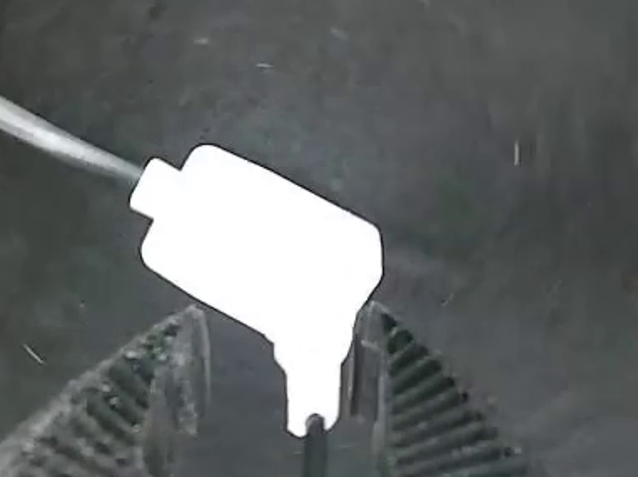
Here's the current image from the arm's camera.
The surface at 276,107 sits 16.8 cm from the camera.
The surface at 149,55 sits 16.3 cm from the camera.
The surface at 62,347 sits 19.5 cm from the camera.
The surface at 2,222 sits 17.9 cm from the camera.
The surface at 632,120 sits 17.1 cm from the camera.
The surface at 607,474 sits 21.4 cm from the camera.
